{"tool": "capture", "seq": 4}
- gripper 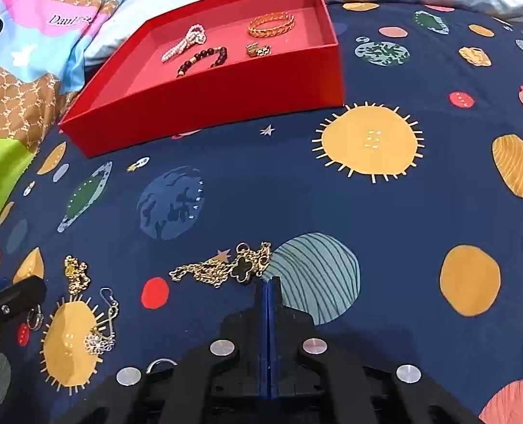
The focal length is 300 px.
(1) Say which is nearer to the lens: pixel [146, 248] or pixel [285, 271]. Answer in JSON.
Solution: {"estimate": "pixel [285, 271]"}
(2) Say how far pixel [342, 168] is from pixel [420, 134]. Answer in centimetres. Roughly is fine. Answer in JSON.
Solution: {"estimate_cm": 6}
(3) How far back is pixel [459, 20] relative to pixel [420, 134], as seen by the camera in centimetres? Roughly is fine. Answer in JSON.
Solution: {"estimate_cm": 8}
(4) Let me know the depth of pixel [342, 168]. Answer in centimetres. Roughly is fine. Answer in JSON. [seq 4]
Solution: {"estimate_cm": 17}
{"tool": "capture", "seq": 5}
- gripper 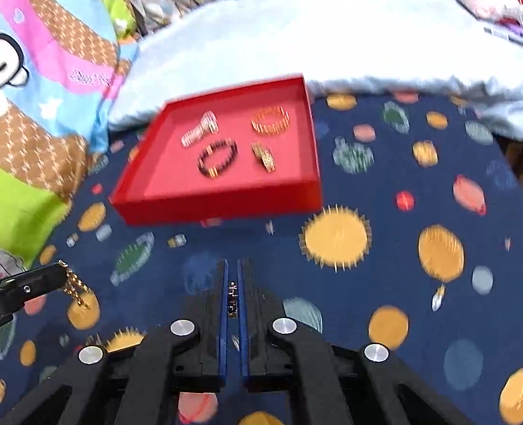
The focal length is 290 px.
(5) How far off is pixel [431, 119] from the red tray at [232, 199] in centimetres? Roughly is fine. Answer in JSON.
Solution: {"estimate_cm": 31}
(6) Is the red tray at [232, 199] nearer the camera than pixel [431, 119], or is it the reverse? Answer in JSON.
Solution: {"estimate": "red tray at [232, 199]"}
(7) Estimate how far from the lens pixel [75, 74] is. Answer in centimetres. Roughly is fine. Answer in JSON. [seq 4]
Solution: {"estimate_cm": 39}
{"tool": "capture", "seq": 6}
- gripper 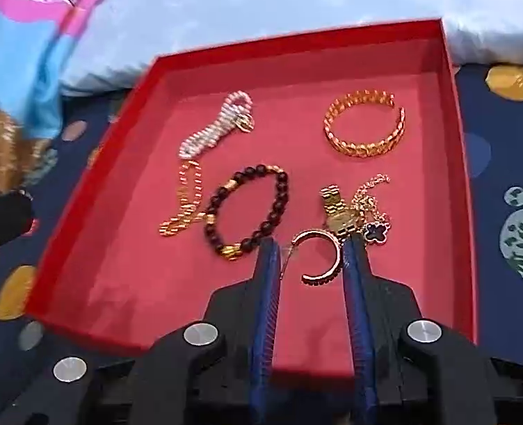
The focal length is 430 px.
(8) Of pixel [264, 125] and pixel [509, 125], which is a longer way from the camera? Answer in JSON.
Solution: {"estimate": "pixel [264, 125]"}
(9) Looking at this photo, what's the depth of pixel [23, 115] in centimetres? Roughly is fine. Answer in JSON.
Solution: {"estimate_cm": 39}
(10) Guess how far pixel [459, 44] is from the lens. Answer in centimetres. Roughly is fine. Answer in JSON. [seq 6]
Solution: {"estimate_cm": 28}
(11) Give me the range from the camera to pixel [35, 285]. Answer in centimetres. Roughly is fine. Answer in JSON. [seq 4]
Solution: {"estimate_cm": 15}
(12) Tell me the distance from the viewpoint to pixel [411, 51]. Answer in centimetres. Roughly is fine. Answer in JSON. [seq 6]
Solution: {"estimate_cm": 29}
